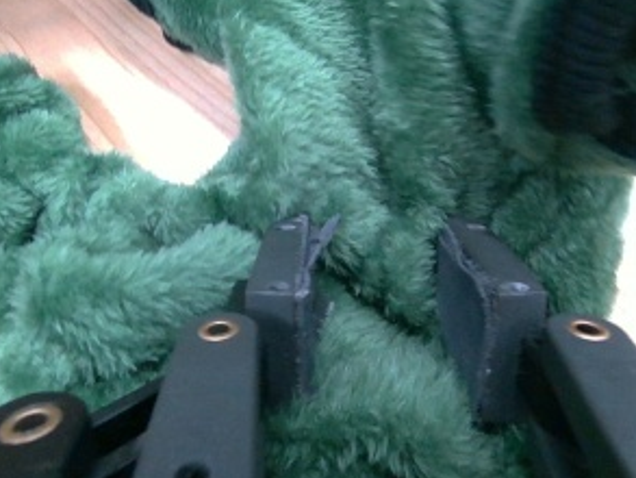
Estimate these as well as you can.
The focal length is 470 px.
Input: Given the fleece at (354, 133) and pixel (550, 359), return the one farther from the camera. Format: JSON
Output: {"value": "fleece at (354, 133)"}
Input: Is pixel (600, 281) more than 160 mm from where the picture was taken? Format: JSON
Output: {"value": false}
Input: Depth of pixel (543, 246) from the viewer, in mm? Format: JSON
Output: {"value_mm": 93}
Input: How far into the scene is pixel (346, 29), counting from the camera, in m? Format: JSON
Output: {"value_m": 0.117}
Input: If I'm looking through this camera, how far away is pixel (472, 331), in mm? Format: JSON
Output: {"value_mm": 80}
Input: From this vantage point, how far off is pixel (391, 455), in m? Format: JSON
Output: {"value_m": 0.078}
